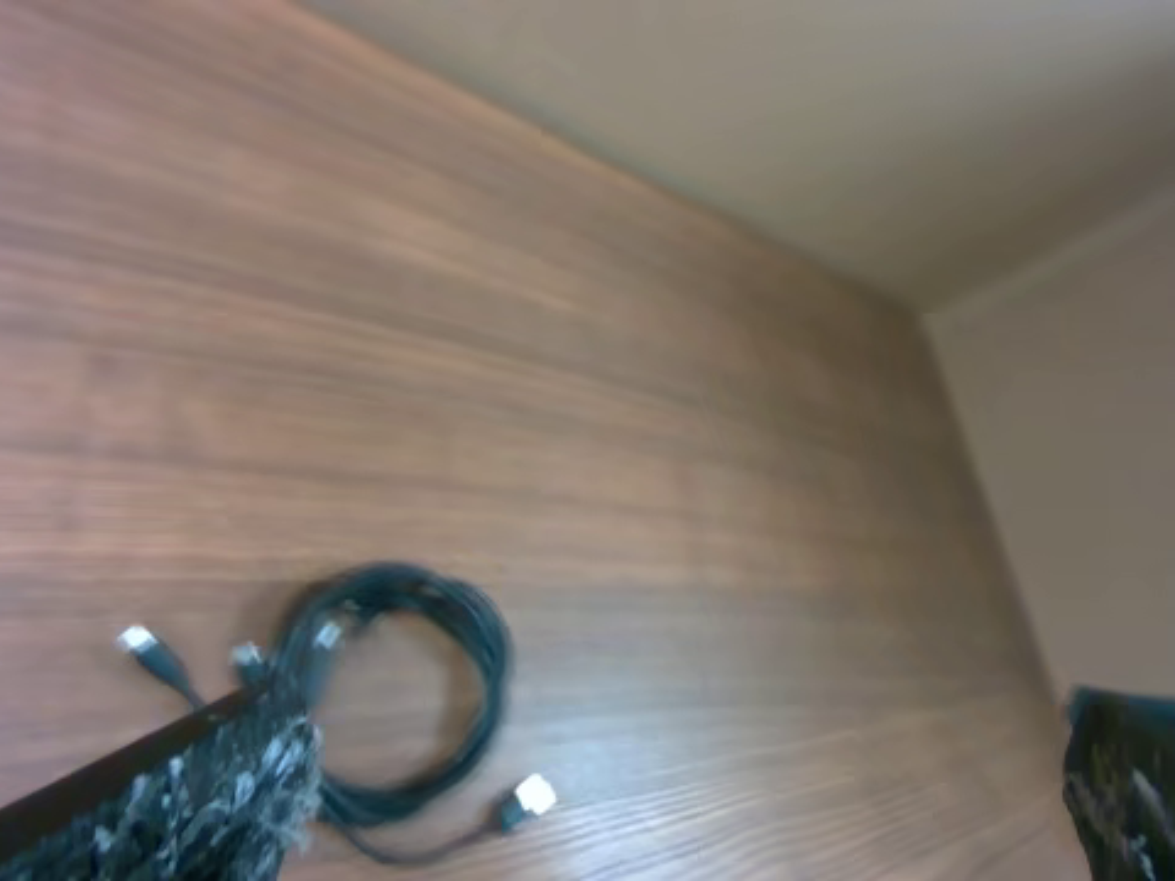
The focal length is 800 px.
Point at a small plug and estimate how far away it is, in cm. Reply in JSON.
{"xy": [532, 799], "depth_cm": 40.9}
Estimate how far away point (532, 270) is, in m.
0.575
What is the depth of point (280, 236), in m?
0.436
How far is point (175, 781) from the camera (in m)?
0.071
